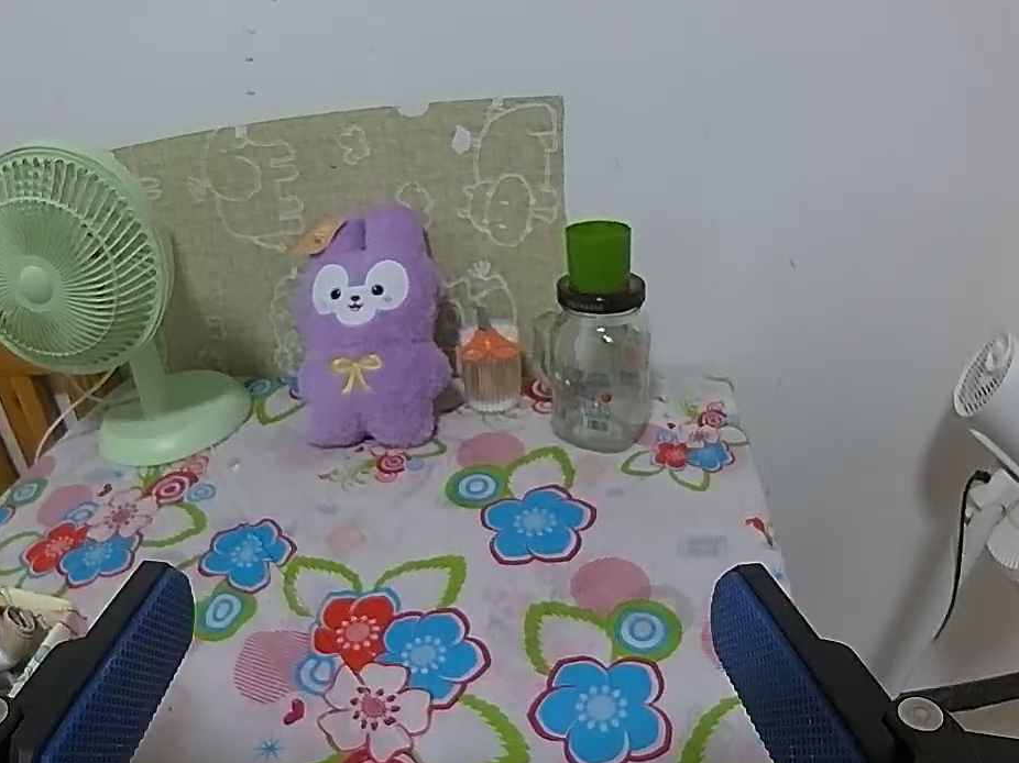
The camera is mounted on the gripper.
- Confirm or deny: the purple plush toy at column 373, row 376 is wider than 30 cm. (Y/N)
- N
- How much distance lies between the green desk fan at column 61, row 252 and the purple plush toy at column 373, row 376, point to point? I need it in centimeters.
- About 28.8 cm
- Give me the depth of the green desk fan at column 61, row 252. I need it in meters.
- About 0.474 m
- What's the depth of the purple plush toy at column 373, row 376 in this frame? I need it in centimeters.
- About 58.7 cm
